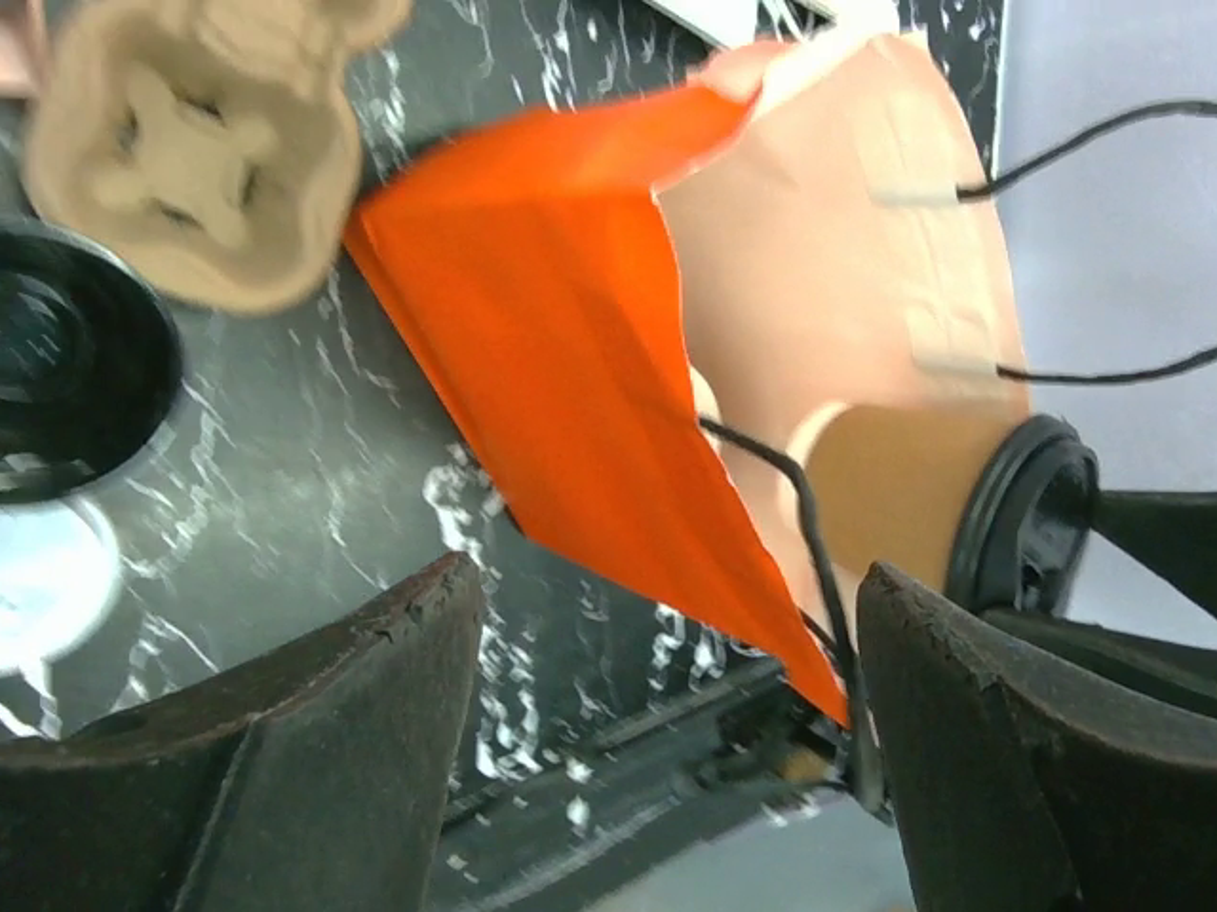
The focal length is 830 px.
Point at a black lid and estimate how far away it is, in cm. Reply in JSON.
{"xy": [37, 365], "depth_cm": 31.6}
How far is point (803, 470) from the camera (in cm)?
32.5
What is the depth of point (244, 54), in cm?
30.6
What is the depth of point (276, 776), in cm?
7.1
